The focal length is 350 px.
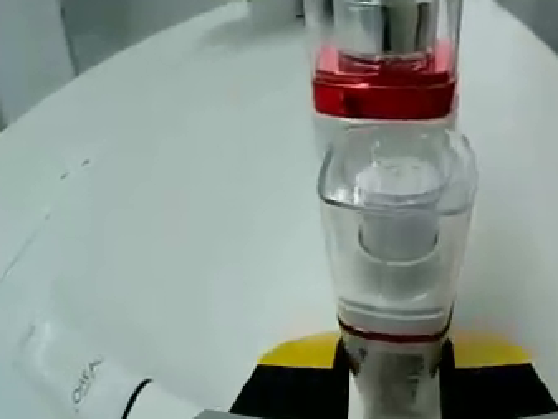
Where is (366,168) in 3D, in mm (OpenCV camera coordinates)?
(18, -8, 70)

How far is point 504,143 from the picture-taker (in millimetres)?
255

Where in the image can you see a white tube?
(101, 386)

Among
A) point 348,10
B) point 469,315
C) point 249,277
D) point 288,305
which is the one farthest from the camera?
point 249,277

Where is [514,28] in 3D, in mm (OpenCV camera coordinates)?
(486, -398, 559)

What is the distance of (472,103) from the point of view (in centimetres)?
31.9

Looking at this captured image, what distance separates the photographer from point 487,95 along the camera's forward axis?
1.076ft

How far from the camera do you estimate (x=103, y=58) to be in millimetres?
2657

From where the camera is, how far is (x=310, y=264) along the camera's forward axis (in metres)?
0.205

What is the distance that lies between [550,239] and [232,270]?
0.201 meters

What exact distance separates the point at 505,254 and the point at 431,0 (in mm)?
167

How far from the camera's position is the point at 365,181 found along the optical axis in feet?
0.221

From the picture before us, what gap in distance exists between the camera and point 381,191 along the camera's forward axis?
0.064m

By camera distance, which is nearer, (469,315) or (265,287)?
(469,315)

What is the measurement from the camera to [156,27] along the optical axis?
7.682ft

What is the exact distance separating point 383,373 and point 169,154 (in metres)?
0.306

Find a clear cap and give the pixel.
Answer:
(396, 224)

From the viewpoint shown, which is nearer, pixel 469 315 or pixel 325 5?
pixel 325 5

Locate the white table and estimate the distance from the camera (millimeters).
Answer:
(151, 207), 281 millimeters

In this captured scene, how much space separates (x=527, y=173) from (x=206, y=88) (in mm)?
421
